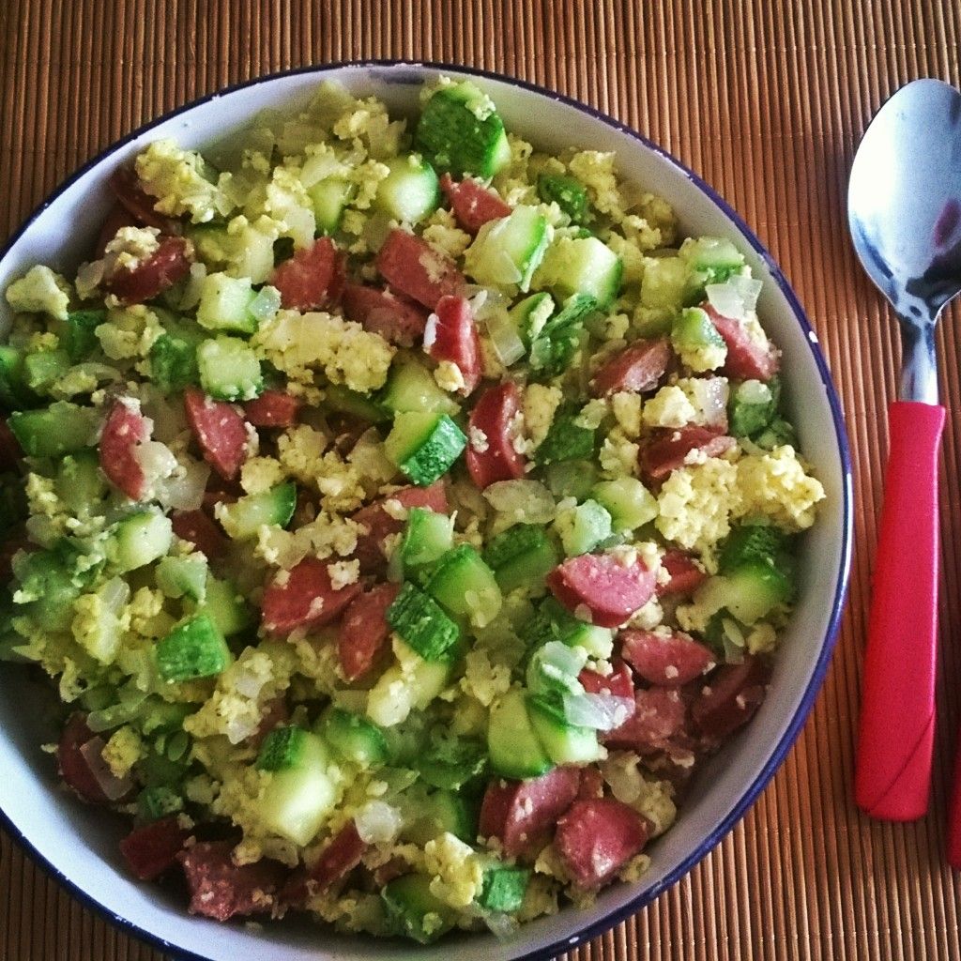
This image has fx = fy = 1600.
### i need the depth for the diced onion at x=597, y=710
(in millimetres) Answer in a sentence.
I'd say 374 millimetres.

### Distance between the diced zucchini at x=300, y=794 and the sliced calabresa sausage at x=602, y=587 please
(in millimetres) Tell me briefly.
About 85 millimetres.

### In this picture, how far from the camera is the green vegetable piece at x=463, y=132 in millimetres? Tell me briefly.
Close to 410 millimetres.

### The surface at x=6, y=490 — depth in millimetres? Answer in a sentence.
It's 403 millimetres away.

### Can you measure the spoon handle at x=904, y=626 to the surface at x=331, y=519 in millimetres? Tell me briefly.
approx 150 millimetres

### Does the spoon handle at x=904, y=626 sit beyond the 200 millimetres mark from the camera?
Yes

### For this image, determine the depth of the sliced calabresa sausage at x=602, y=587. (in millimetres) Tell me briefly.
377 millimetres.

### Is the diced zucchini at x=300, y=794 less than 800 millimetres from the camera?
Yes

